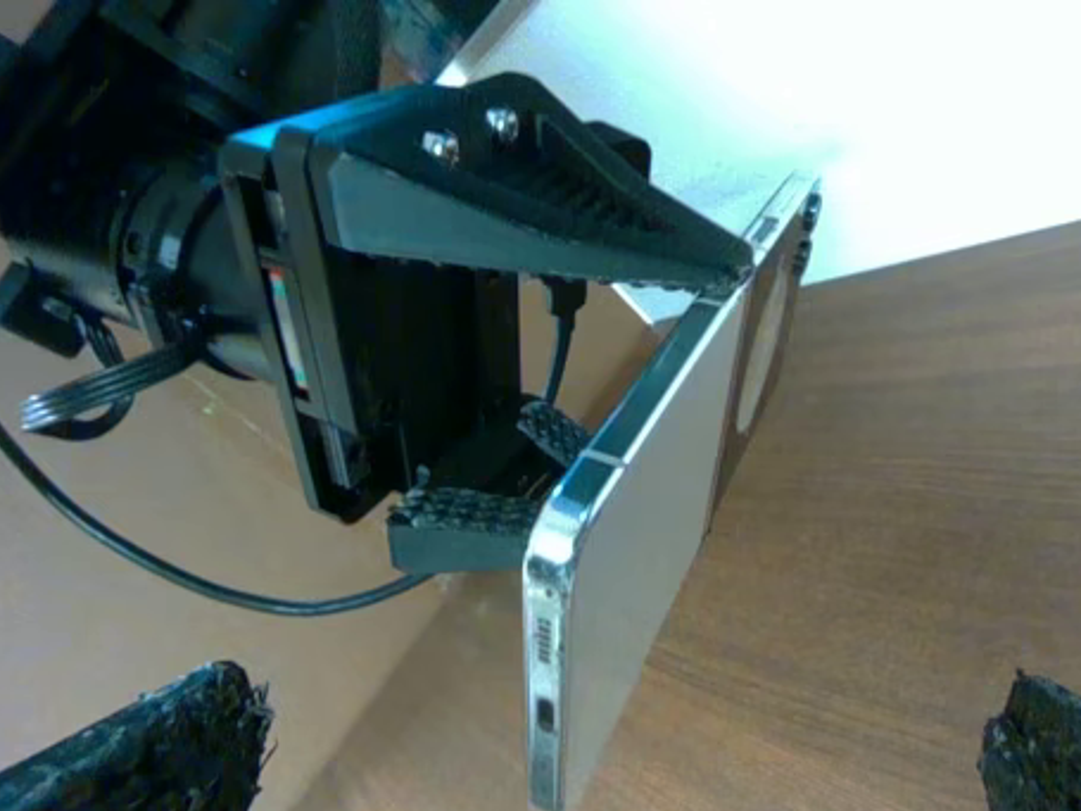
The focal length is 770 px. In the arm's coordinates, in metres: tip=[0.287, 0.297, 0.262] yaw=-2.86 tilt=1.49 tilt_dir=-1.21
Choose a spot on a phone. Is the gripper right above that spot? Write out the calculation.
Phone: at (623, 524)
Where the gripper would land: below the image
Offset right in the image ≈ 0.003 m
Offset up in the image ≈ 0.029 m
Image right, in the arm's axes = (cos(yaw), sin(yaw)) = (cos(-2.86), sin(-2.86)) = (-0.961, -0.278)
Image up, in the arm's axes = (-sin(yaw), cos(yaw)) = (0.278, -0.961)
Move = offset right · image right + offset up · image up = 0.003 · (-0.961, -0.278) + 0.029 · (0.278, -0.961) = (0.005, -0.029) m
New position = tip + move = (0.287, 0.297) + (0.005, -0.029) = (0.292, 0.268) m
Length of the move = √(0.005² + (-0.029)²) = 0.029 m
Lined up (within 0.02 m)? 0.029 ≥ 0.02, so no
